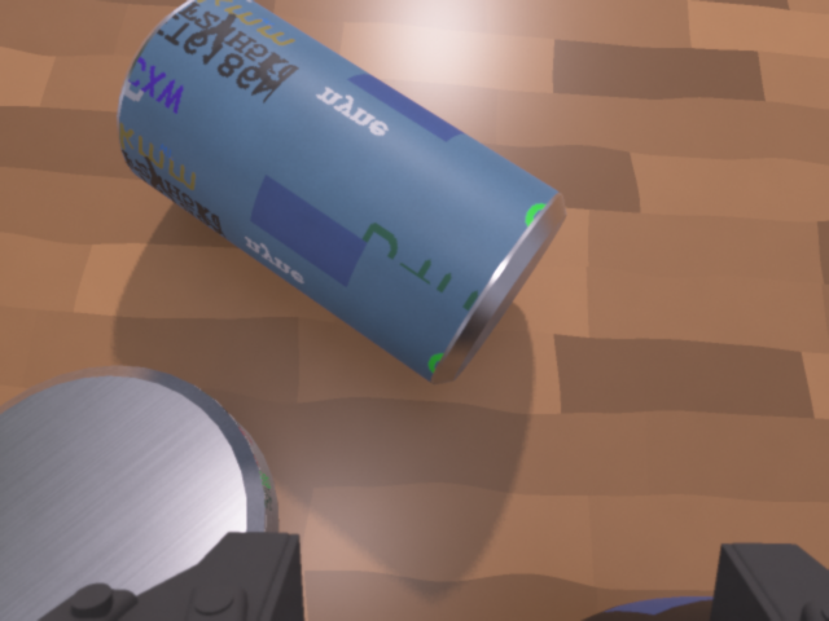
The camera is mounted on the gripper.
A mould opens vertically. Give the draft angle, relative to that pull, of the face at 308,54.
Roughly 63°.
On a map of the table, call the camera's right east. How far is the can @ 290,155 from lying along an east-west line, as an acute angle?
Roughly 35°.
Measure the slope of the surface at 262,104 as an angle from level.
Roughly 13°.
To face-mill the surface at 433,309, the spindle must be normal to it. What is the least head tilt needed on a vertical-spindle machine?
Roughly 46°.
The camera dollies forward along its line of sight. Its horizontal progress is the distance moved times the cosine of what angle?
Roughly 69°.
